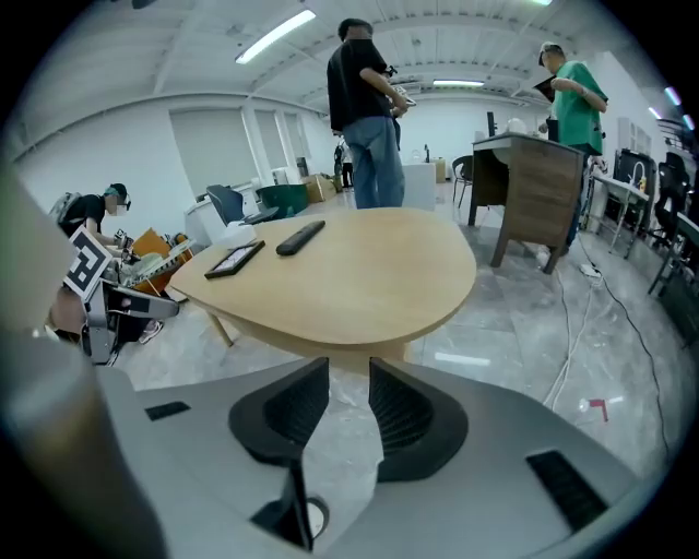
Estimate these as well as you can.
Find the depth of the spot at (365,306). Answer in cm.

18.5

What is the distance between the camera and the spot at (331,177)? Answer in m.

4.190

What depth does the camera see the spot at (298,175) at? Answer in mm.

3841

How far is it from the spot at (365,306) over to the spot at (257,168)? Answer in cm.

406.8

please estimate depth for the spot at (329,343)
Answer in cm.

15.5

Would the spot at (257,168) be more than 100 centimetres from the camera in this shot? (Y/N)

Y

